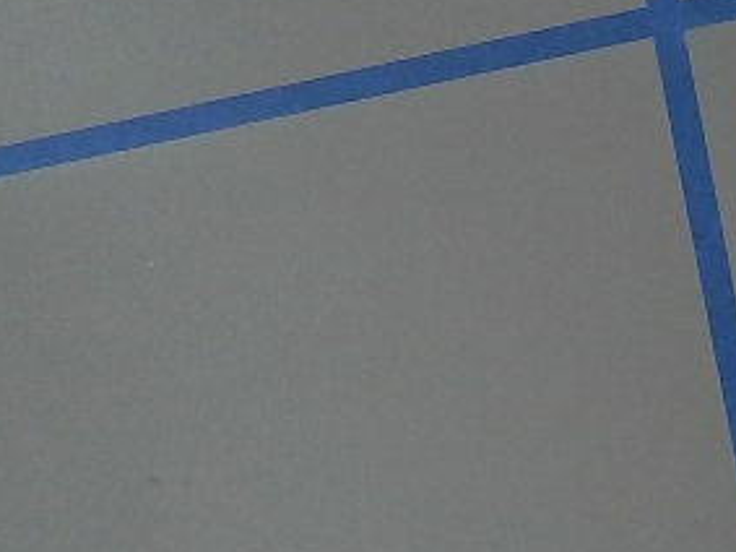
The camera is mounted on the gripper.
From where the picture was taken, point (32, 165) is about 0.425 meters away.
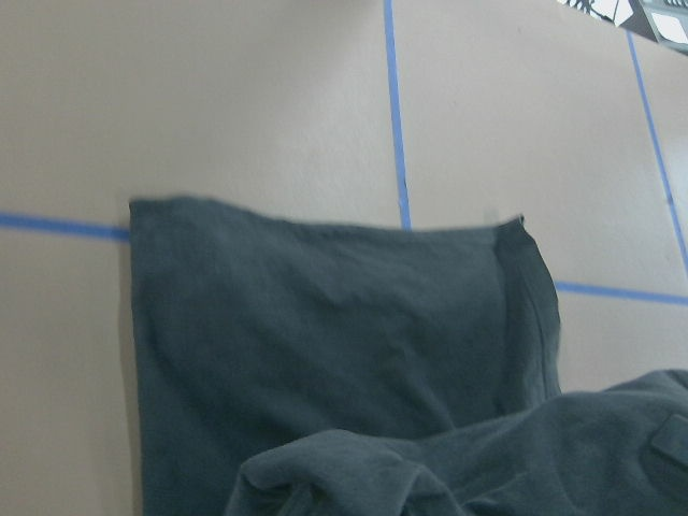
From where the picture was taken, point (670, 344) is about 0.545 meters away.
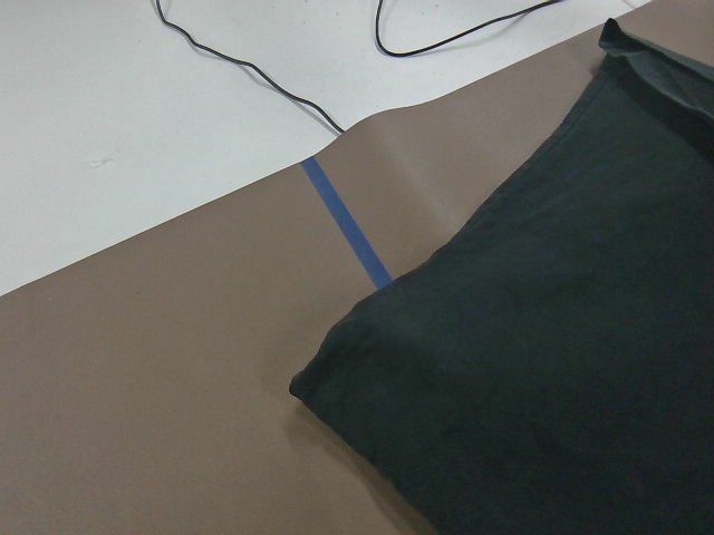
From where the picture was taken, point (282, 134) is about 0.507 meters away.
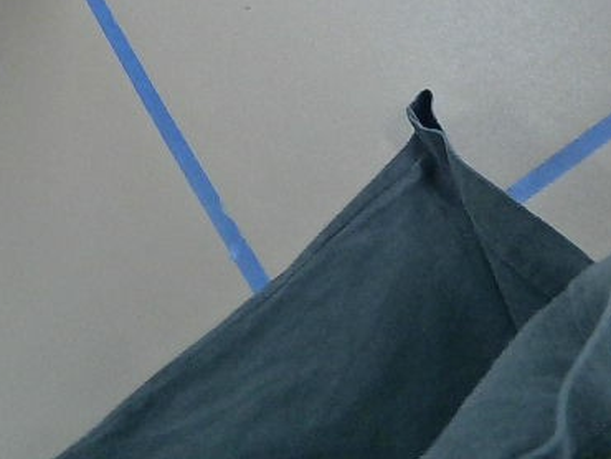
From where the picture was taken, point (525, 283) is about 0.310 meters away.
